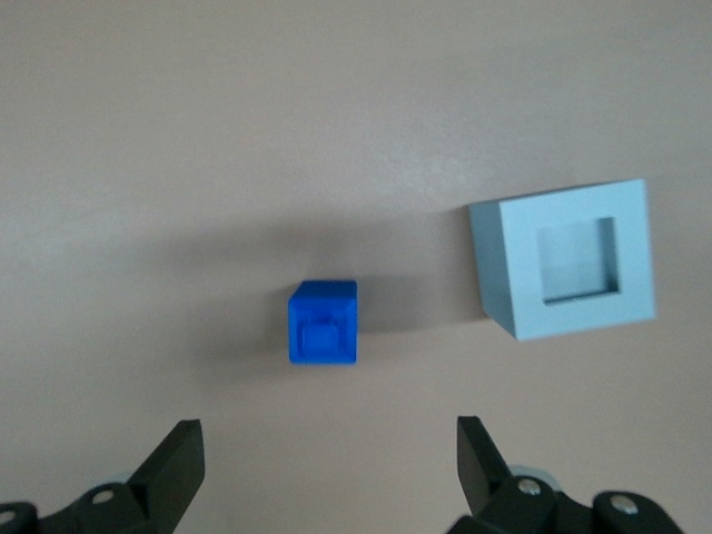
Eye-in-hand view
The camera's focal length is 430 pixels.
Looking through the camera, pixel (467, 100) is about 13.2 inches away.
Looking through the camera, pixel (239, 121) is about 13.2 inches away.
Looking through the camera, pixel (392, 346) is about 14.1 inches away.
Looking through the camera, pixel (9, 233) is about 13.5 inches away.
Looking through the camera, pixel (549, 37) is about 13.0 inches away.
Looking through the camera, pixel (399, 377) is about 14.2 inches away.
